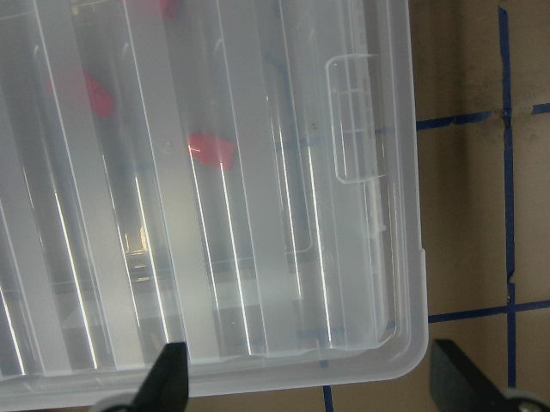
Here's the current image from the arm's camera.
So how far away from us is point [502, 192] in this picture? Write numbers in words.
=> forty-six centimetres
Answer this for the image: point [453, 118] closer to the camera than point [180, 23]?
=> no
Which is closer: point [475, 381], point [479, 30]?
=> point [475, 381]
